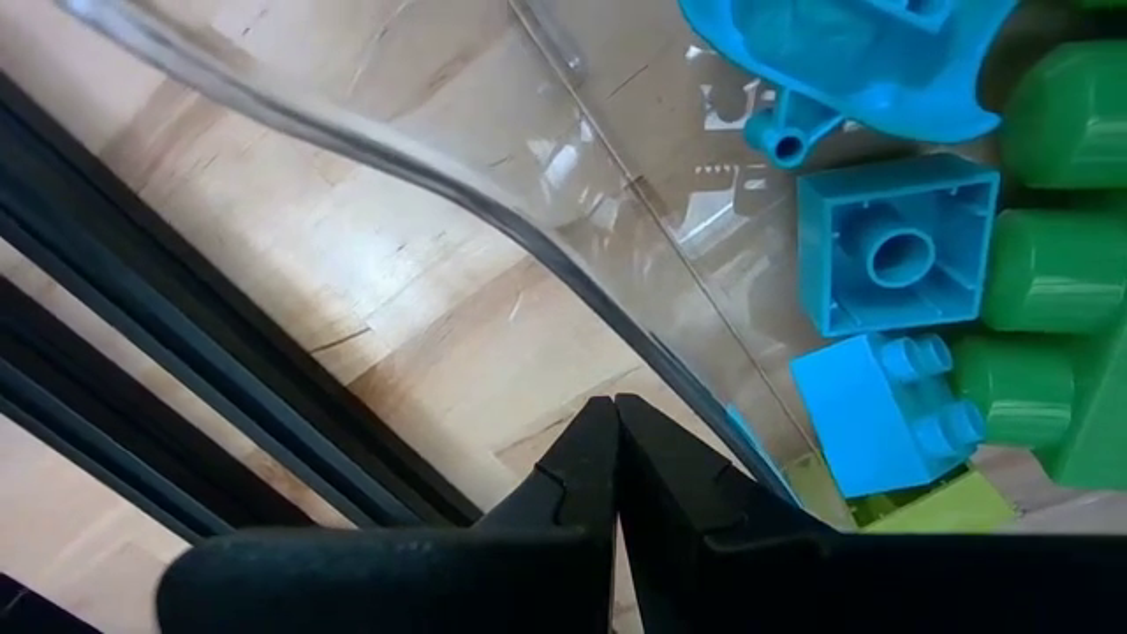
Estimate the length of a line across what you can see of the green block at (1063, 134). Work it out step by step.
Real span ≈ 2.7 cm
Edges: (1063, 46), (1063, 187)
Apparent span = 187 - 46 = 141 px
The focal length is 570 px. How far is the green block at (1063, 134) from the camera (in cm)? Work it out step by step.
Depth = focal length × real span / apparent span = 570 × 2.7 / 141 = 10.9 cm
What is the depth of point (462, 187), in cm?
13.7
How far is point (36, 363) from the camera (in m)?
0.17
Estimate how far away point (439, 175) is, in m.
0.14
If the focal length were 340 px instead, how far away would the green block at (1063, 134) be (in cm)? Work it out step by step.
Depth = focal length × real span / apparent span = 340 × 2.7 / 141 = 6.5 cm
